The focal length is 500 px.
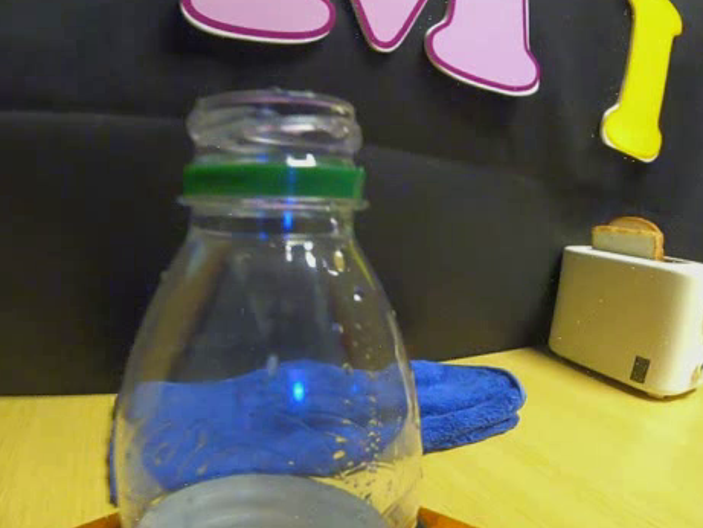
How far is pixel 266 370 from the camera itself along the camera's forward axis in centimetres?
9.2

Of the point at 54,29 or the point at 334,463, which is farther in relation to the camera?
the point at 54,29

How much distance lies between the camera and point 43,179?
0.316 m

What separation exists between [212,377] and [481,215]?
475 mm

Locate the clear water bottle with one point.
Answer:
(270, 421)

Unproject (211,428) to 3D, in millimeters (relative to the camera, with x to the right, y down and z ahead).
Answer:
(-27, 37, 89)

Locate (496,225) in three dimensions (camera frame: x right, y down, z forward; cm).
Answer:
(16.6, -5.1, 53.9)

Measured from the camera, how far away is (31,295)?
33.4 cm

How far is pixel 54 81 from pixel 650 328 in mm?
634

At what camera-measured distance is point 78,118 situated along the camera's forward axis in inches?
12.41

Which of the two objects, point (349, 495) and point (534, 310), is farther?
point (534, 310)

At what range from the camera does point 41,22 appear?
275 mm

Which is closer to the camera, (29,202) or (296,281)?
(296,281)

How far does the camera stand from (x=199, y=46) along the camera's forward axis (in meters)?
0.337

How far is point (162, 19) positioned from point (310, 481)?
1.237 ft

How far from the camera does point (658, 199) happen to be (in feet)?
2.316

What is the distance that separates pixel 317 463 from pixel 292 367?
0.024 m

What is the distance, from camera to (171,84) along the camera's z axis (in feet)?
1.112
